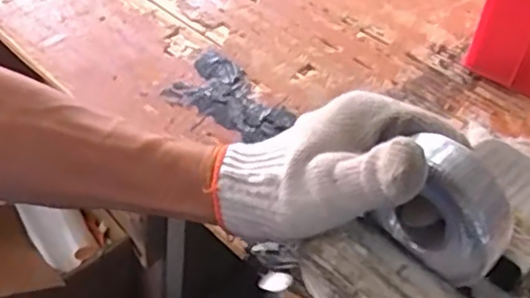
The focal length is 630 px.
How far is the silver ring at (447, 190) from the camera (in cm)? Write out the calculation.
Edges: (372, 211), (475, 283)
Physical span ≈ 6.2 cm
Span in the image = √((475 − 372)² + (283 − 211)²) = 126 px
Depth = focal length × physical span ÷ span in the image = 630 × 6.2 ÷ 126 = 31.0 cm
